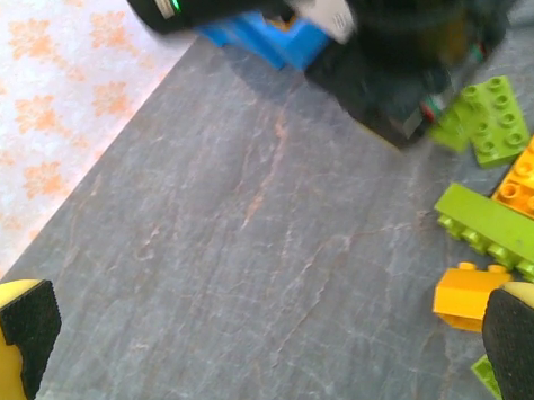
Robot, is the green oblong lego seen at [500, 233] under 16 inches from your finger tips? Yes.
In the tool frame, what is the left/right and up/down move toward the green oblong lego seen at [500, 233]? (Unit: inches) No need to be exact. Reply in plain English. The sideways and vertical offset from the gripper's axis to the green oblong lego seen at [500, 233] is 5 inches to the right and 3 inches down.
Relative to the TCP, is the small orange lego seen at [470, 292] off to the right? Yes.
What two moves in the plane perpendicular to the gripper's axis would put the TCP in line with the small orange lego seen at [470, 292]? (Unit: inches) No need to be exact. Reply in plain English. To line the gripper up with the small orange lego seen at [470, 292] in its own frame, it should move 4 inches to the right and 4 inches down.
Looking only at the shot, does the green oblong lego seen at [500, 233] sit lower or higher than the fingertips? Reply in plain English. In the shot, the green oblong lego seen at [500, 233] appears higher than the fingertips.
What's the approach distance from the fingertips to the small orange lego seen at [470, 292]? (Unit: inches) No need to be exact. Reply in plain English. The small orange lego seen at [470, 292] is 4 inches ahead.
